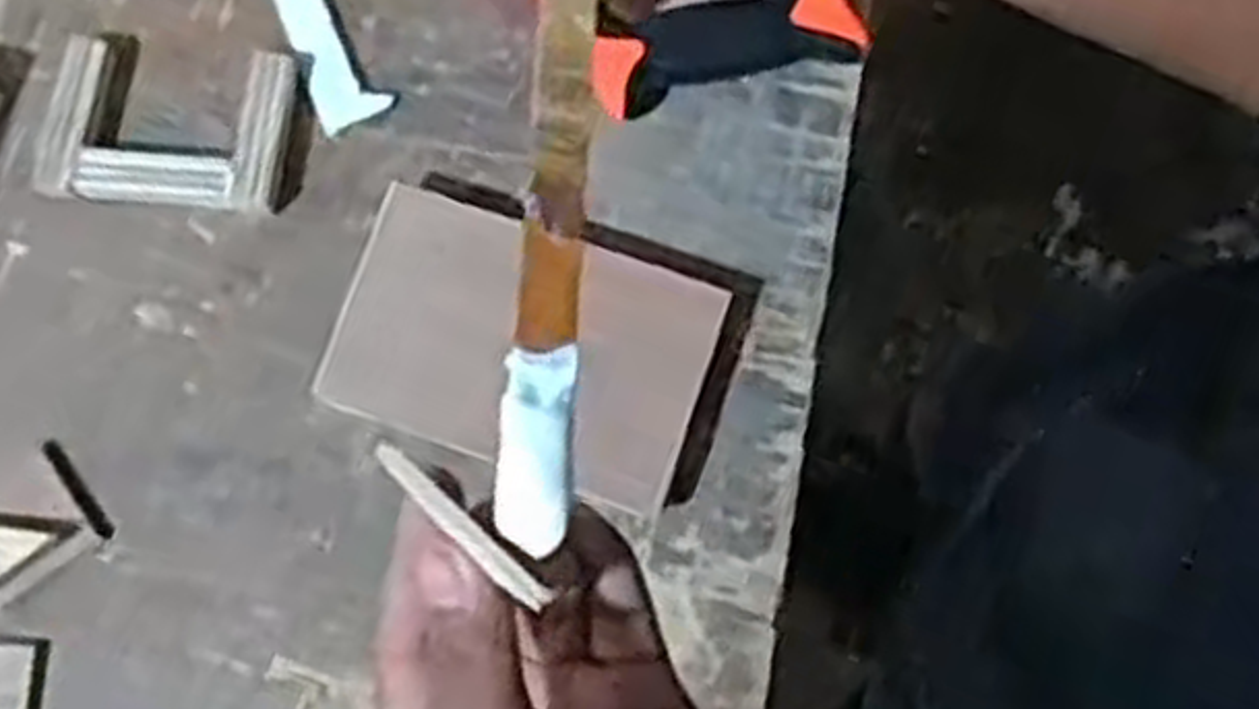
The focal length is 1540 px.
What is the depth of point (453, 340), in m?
0.64
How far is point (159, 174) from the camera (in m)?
0.67
